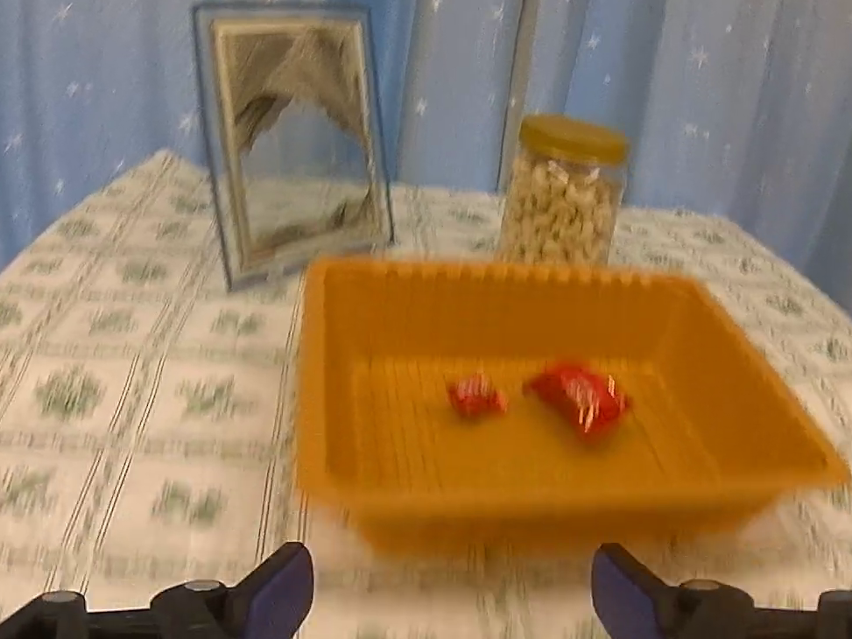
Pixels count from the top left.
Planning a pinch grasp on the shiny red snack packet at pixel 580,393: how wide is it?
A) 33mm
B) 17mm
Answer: A
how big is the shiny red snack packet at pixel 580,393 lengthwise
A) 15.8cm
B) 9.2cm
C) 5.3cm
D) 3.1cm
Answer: C
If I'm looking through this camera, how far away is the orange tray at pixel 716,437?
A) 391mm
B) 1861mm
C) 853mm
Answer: A
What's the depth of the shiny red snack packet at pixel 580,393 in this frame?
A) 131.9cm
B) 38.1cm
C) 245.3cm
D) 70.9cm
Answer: B
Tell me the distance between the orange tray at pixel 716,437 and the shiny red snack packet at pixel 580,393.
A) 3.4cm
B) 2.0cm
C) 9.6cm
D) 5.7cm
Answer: C
